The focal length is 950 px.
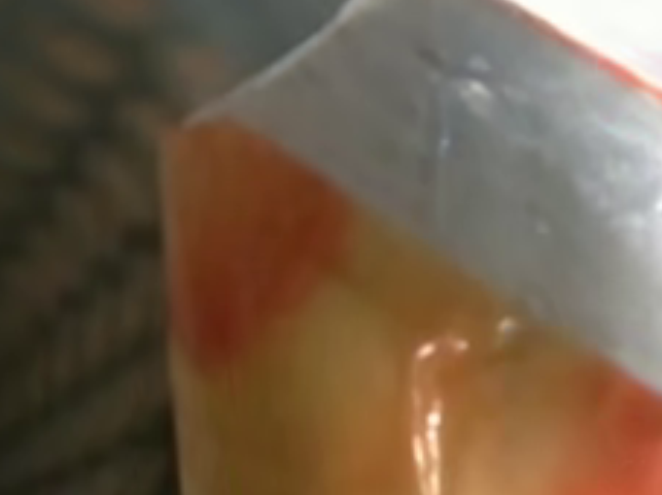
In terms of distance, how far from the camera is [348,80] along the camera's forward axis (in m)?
0.064

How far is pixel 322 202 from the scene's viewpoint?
0.199 feet

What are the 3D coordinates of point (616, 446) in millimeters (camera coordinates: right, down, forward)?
(17, 12, 54)

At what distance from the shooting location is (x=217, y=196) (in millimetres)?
64

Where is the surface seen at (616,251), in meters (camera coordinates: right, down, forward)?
(0.018, 0.000, 0.059)

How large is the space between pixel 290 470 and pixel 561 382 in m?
0.018

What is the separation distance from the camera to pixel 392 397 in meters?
0.057

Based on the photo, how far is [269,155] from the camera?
0.207 feet

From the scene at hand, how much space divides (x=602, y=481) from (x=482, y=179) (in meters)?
0.020

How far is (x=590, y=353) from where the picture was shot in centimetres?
5.4

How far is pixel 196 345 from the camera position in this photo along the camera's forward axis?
0.063 metres

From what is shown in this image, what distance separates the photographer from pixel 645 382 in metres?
0.054

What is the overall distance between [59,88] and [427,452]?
9.14 inches

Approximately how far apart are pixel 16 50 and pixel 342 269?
8.99 inches

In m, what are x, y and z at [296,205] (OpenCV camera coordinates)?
(-0.002, -0.003, 0.061)

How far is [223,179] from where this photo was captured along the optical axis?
6.4 centimetres
